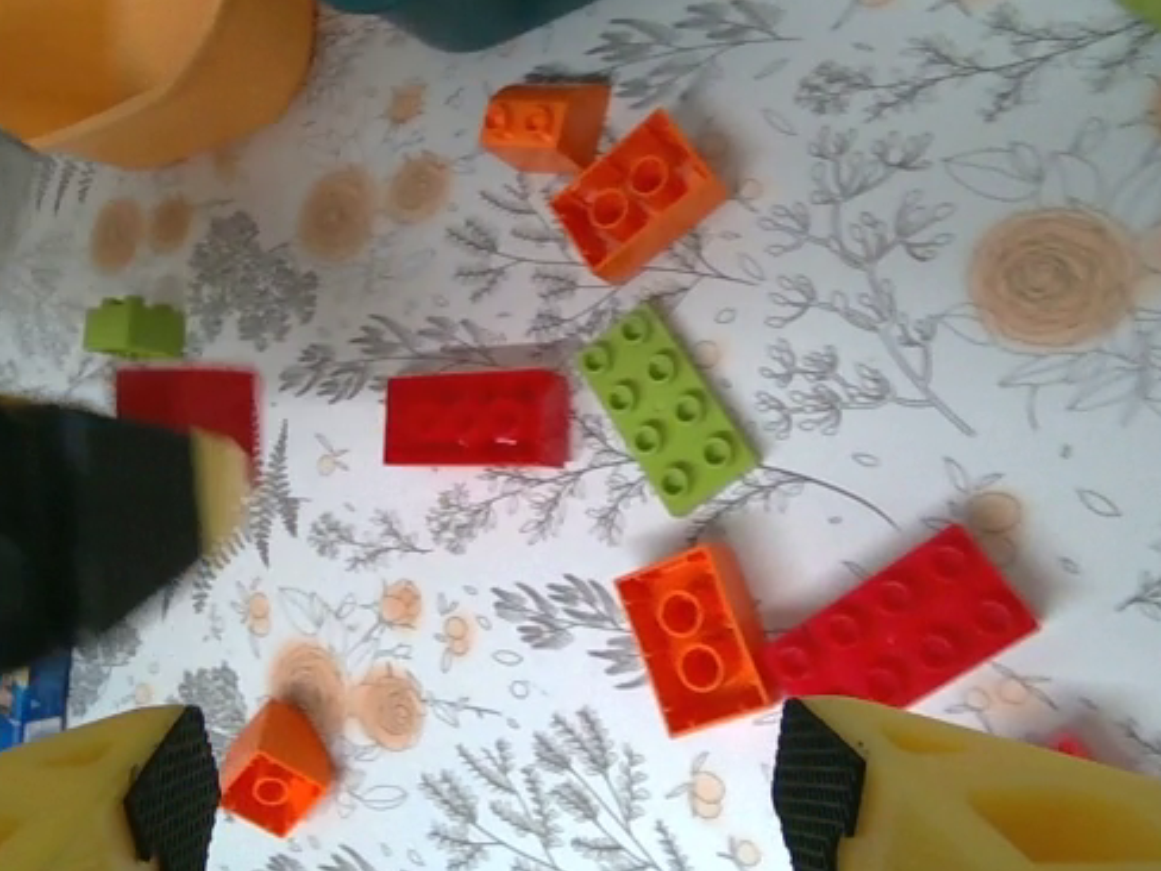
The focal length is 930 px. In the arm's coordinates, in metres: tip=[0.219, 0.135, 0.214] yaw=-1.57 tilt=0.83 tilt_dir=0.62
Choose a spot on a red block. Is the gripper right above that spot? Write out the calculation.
Red block: at (191, 408)
Going straight down, the gripper lands at: (858, 636)
Error right in the picture ≈ -0.153 m
Error up in the picture ≈ 0.065 m
Picture right, in the arm's axes = (cos(yaw), sin(yaw)) = (cos(-1.57), sin(-1.57)) = (0.001, -1.000)
Picture up, in the arm's axes = (-sin(yaw), cos(yaw)) = (1.000, 0.001)
Move = error right × picture right + error up × picture up = -0.153 × (0.001, -1.000) + 0.065 × (1.000, 0.001) = (0.065, 0.153) m
New position = tip + move = (0.219, 0.135) + (0.065, 0.153) = (0.284, 0.288) m
Length of the move = √(0.065² + 0.153²) = 0.166 m
Lined up (within 0.02 m)? 0.166 ≥ 0.02, so no
